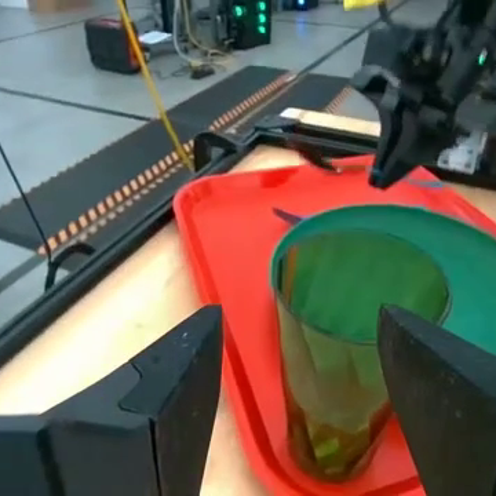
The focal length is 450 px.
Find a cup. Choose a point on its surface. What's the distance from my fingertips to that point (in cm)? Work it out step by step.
Where the fingertips would meet: pixel (299, 330), depth ≈ 11.0 cm
Cup: pixel (345, 270), depth ≈ 27.4 cm
Forward = object depth − fingertip depth = 27.4 − 11.0 = 16.4 cm
Right of the fingertips ≈ 4.3 cm
Down from the fingertips ≈ -0.8 cm
Total distance = √(forward² + right² + down²) = √(16.4² + 4.3² + (-0.8)²) = 17.0 cm
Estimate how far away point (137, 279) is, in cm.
47.1
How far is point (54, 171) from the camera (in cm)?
247.2
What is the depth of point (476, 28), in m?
0.37
